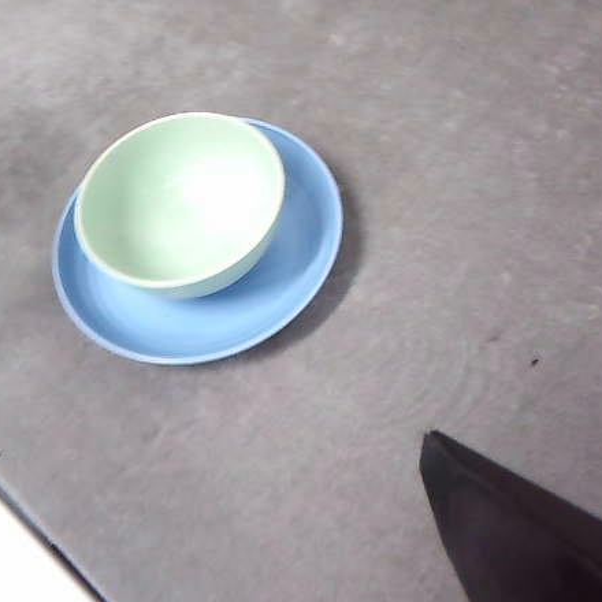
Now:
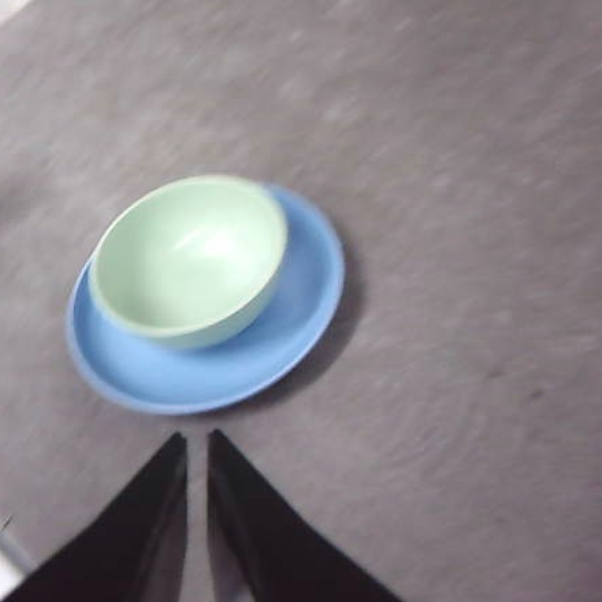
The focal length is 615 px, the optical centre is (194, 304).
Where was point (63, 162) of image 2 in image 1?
[47, 78]
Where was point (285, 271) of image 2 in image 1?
[282, 218]
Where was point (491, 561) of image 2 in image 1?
hidden
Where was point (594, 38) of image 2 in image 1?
out of view
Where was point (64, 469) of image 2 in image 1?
[51, 414]
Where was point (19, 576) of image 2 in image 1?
[10, 514]
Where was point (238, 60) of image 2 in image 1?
out of view
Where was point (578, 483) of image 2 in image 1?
[565, 452]
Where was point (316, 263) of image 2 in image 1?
[316, 210]
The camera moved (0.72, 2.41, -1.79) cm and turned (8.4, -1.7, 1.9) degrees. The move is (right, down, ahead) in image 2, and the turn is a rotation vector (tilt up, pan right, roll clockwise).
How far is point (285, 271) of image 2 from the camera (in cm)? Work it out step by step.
Match in image 1: (282, 218)
Lens distortion: small
Without the rotation = (282, 218) rotated by (-8.4, 1.7, -1.9) degrees = (298, 305)
Shift in y = 305 - 271 = 34 px
Pixels from centre = 305 - 304 = 1 px
Depth = (focal length · move down - pixels from centre · move ahead) / shift = (615 · 2.41 - 1 · (-1.79)) / 34 = (1482.15 - (-1.79)) / 34 = 1483.94 / 34 = 43.6 cm
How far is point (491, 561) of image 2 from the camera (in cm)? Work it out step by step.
Match in image 1: hidden, so can't triangulate
Depth ≈ 31.3 cm
